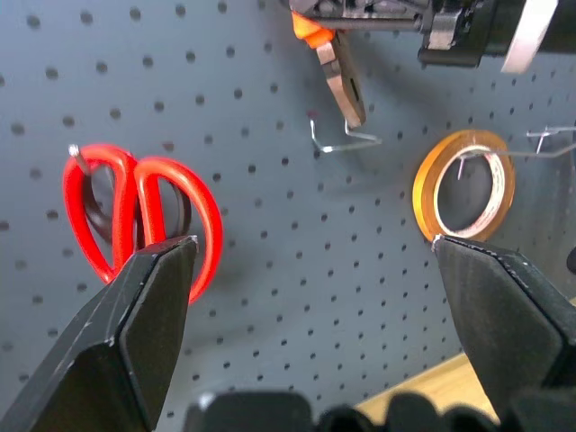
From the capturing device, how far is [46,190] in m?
0.222

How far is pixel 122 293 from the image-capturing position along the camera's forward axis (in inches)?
2.76

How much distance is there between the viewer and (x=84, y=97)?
0.711 ft

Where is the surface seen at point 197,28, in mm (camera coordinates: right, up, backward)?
(-58, 122, -226)

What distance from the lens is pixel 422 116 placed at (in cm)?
30.4

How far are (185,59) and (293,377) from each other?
10.87 inches

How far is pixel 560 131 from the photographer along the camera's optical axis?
0.386m

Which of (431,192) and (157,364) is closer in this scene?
(157,364)

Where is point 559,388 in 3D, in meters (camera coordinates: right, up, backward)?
(0.049, -0.031, -0.064)

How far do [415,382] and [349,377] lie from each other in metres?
0.062

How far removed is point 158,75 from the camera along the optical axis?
0.743ft

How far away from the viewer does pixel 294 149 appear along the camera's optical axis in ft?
0.877

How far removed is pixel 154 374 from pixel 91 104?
0.203 m

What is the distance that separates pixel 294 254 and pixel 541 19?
210 millimetres

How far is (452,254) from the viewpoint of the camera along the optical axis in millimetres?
99

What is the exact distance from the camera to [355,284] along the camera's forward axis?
324mm

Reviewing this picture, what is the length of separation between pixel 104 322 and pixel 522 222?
1.280 feet

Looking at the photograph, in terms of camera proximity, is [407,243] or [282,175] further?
[407,243]

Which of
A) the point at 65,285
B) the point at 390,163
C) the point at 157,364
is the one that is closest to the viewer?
the point at 157,364

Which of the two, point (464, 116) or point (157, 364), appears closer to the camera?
point (157, 364)

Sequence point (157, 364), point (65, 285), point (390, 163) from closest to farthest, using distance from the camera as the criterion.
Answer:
point (157, 364), point (65, 285), point (390, 163)

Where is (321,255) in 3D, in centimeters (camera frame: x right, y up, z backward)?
(2.9, -3.2, -30.2)

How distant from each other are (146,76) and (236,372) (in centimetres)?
24.1
